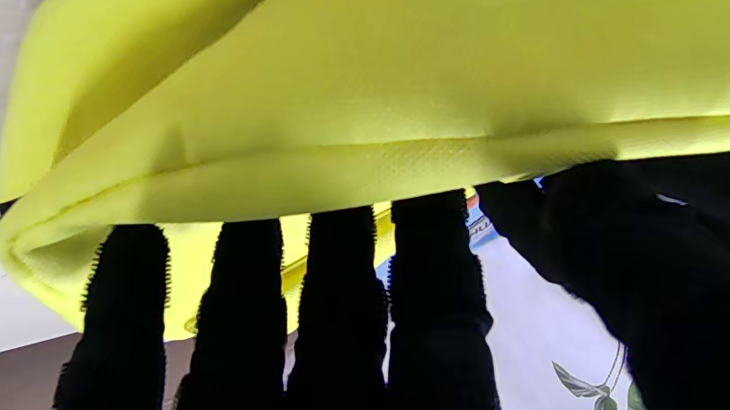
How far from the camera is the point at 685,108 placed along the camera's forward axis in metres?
0.109

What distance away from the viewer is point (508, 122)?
0.095 m

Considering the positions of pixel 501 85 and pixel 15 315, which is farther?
pixel 15 315

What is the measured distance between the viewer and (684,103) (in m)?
0.109

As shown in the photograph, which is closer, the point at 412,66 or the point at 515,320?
the point at 412,66

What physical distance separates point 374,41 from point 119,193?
0.054 m

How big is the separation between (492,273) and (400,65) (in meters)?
0.776

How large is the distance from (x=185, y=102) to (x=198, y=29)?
1.30 inches

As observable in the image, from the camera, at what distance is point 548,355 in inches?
31.36

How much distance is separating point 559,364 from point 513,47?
799 mm

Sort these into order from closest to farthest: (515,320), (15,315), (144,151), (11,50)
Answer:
(144,151) < (11,50) < (15,315) < (515,320)

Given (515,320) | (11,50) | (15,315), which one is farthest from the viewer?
(515,320)

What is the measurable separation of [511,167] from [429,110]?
0.065 ft

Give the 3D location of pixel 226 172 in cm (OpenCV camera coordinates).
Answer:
(-2.4, -0.6, 8.5)

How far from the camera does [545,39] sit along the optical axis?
10.1 centimetres

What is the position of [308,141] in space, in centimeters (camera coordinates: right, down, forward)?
(-1.0, -1.1, 8.7)

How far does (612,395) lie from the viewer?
0.806 metres

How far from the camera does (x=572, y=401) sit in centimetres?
77.3

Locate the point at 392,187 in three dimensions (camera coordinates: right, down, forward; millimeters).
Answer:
(5, -3, 91)

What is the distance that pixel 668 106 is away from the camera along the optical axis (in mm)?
107

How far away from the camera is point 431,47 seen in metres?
0.095

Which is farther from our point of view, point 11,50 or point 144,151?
point 11,50
